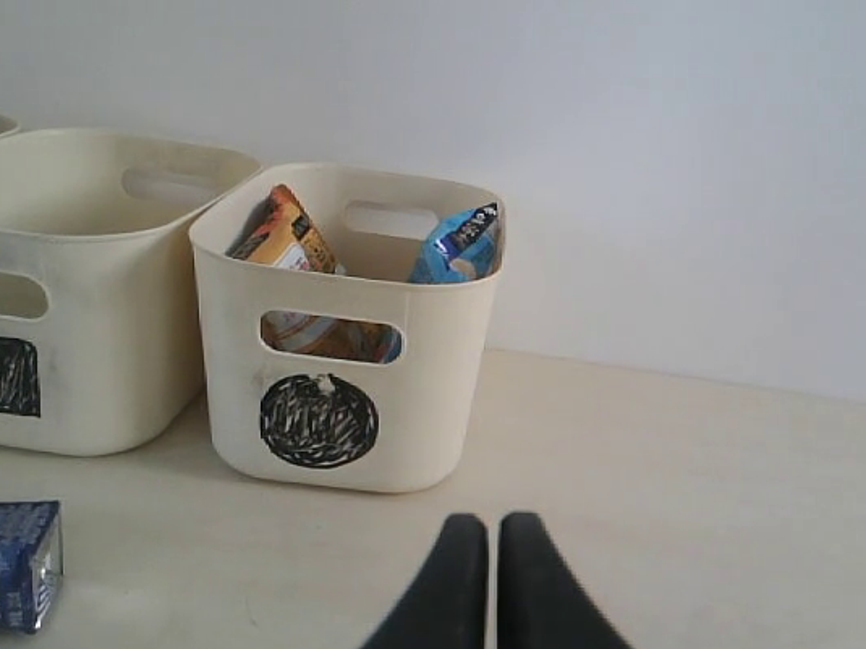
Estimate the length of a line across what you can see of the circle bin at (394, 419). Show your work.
Physical size ≈ 15.8 cm
Edges: (200, 308), (482, 347)
Size in the image = √((482 − 200)² + (347 − 308)²) = 285 px
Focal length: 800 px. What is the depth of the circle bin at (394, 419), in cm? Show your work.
Depth = focal length × physical size / size in the image = 800 × 15.8 / 285 = 44.4 cm
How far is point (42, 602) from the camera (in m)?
0.362
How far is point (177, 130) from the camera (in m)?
0.645
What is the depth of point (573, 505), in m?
0.503
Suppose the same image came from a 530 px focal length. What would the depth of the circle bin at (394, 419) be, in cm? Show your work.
Depth = focal length × physical size / size in the image = 530 × 15.8 / 285 = 29.4 cm
